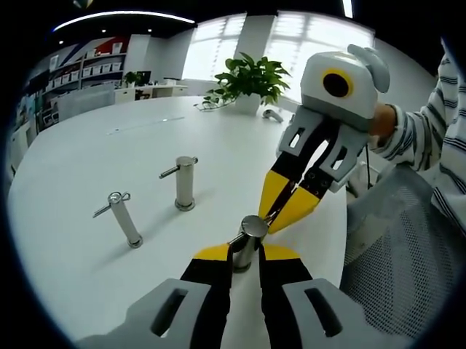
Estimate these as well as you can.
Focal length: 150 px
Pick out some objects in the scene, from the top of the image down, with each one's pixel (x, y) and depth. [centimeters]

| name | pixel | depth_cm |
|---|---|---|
| green potted plant | [131, 78] | 191.3 |
| green potted plant | [250, 83] | 68.0 |
| white desk | [125, 94] | 174.2 |

